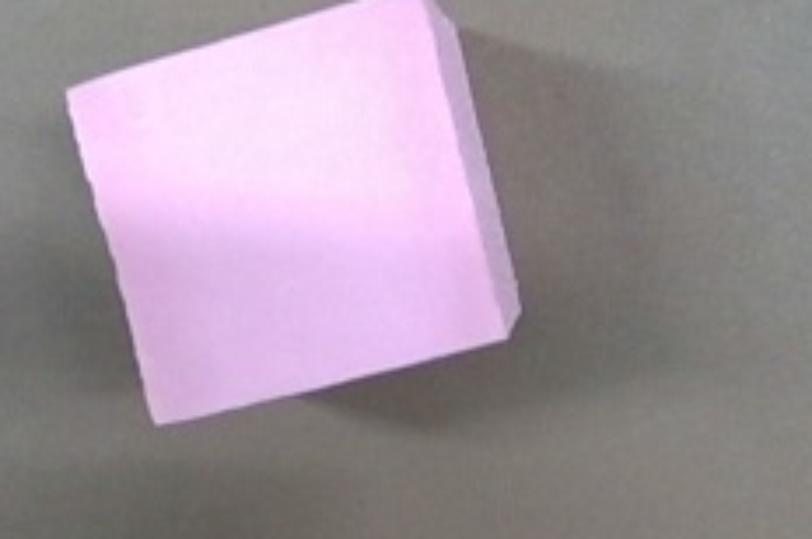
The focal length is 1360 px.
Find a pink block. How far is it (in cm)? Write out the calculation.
Pixel: (288, 173)
Endpoints: (253, 34), (342, 380)
Apparent span = √((342 - 253)² + (380 - 34)²) = 357 px
True span ≈ 5.8 cm
Depth = focal length · true span / apparent span = 1360 · 5.8 / 357 = 22.1 cm
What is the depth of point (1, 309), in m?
0.293
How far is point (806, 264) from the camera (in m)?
0.272
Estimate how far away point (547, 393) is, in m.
0.283
